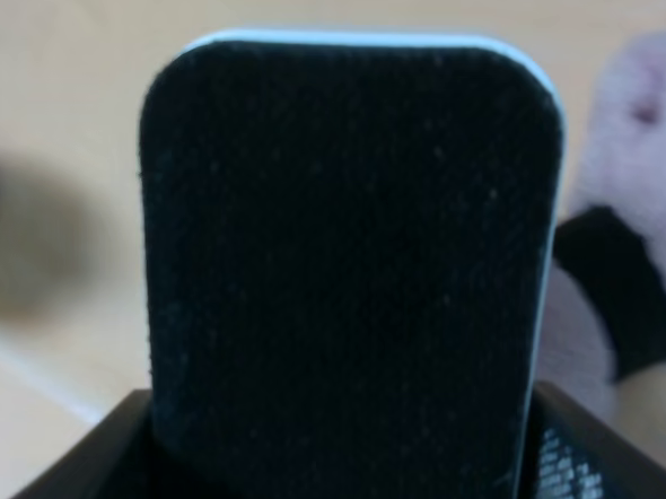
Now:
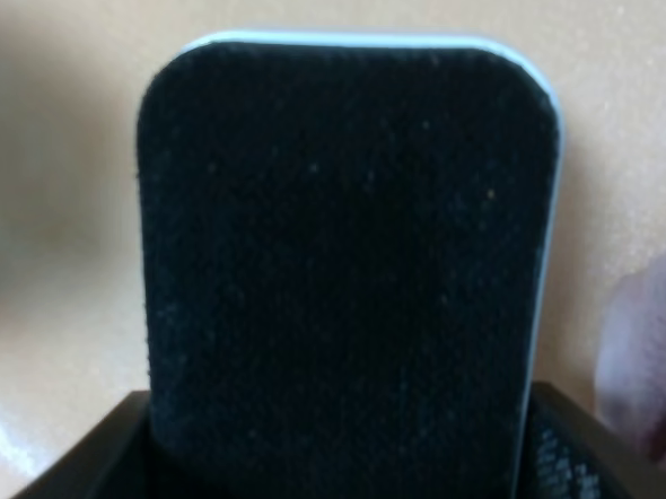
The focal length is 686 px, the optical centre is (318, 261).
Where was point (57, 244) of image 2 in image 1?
[60, 269]
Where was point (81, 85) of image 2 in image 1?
[63, 186]
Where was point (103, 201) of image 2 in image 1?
[81, 242]
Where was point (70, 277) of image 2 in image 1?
[69, 285]
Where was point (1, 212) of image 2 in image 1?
[30, 258]
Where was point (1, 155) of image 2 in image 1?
[27, 228]
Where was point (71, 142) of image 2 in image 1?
[62, 215]
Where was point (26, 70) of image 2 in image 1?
[36, 184]
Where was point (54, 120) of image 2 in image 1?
[52, 206]
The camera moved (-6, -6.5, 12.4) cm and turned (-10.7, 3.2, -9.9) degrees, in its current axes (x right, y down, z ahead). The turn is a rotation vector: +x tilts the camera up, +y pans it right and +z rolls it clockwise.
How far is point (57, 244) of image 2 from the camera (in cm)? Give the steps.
In image 1: (60, 269)
Lens distortion: small
Without the rotation = (60, 269) rotated by (10.7, -3.2, 9.9) degrees = (23, 89)
Shift in y = 89 − 244 = -155 px
Pixels from centre = 89 − 261 = -172 px
Depth = (focal length × move down − pixels from centre × move ahead) ÷ shift = (686 × (-6.5) − (-172) × 12.4) ÷ (-155) = (-4459 − (-2132.8)) ÷ (-155) = -2326.2 ÷ (-155) = 15.0 cm
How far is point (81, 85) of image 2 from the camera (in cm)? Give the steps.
In image 1: (63, 186)
Lens distortion: small
Without the rotation = (63, 186) rotated by (10.7, -3.2, 9.9) degrees = (35, -1)
Shift in y = -1 − 85 = -86 px
Pixels from centre = -1 − 261 = -262 px
Depth = (focal length × move down − pixels from centre × move ahead) ÷ shift = (686 × (-6.5) − (-262) × 12.4) ÷ (-86) = (-4459 − (-3248.8)) ÷ (-86) = -1210.2 ÷ (-86) = 14.1 cm
